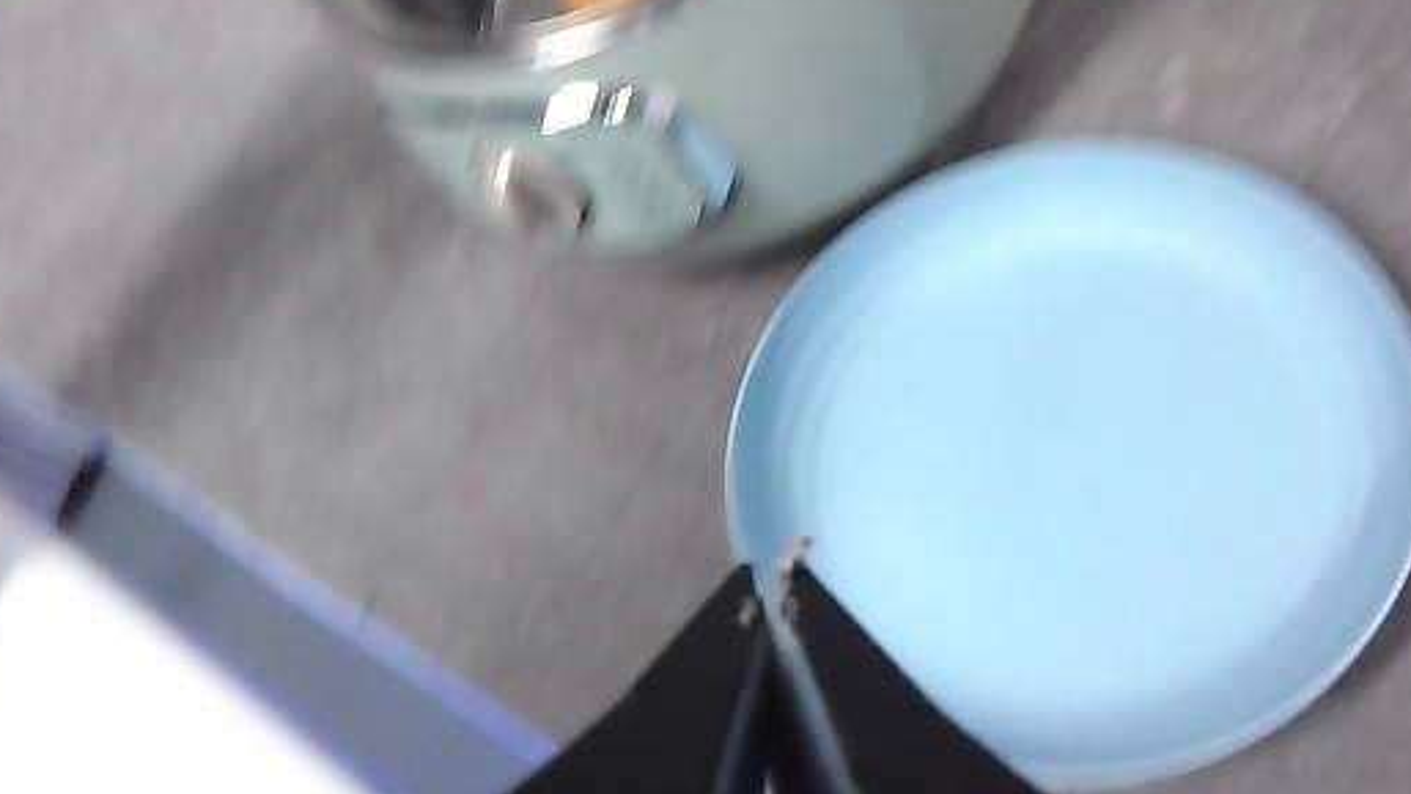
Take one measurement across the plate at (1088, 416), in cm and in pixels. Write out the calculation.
Actual size ≈ 19.6 cm
Opposite edges: (839, 240), (1367, 638)
Size in pixels = sqrt((1367 - 839)^2 + (638 - 240)^2) = 661 px
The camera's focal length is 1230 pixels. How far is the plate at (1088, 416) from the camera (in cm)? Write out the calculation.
Distance from the camera = focal length * actual size / size in pixels = 1230 * 19.6 / 661 = 36.5 cm
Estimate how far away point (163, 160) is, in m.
0.62
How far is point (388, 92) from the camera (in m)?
0.39
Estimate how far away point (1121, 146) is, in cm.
39.0
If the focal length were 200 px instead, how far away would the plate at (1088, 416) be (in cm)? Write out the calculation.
Distance from the camera = focal length * actual size / size in pixels = 200 * 19.6 / 661 = 5.9 cm
